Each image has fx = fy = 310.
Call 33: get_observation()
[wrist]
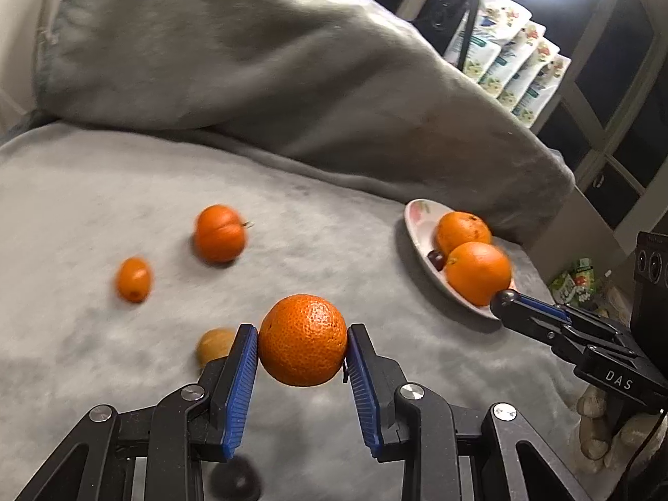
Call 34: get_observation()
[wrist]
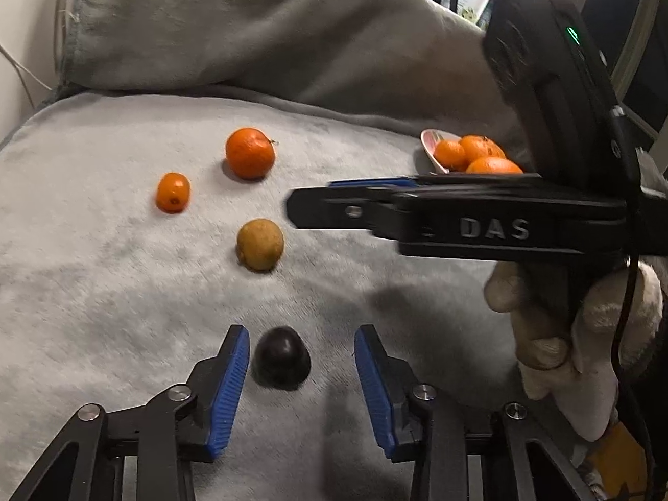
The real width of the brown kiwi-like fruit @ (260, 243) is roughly 3cm.
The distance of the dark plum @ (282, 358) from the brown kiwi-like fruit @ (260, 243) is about 7cm.
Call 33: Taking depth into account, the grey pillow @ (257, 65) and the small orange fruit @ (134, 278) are 22cm apart.
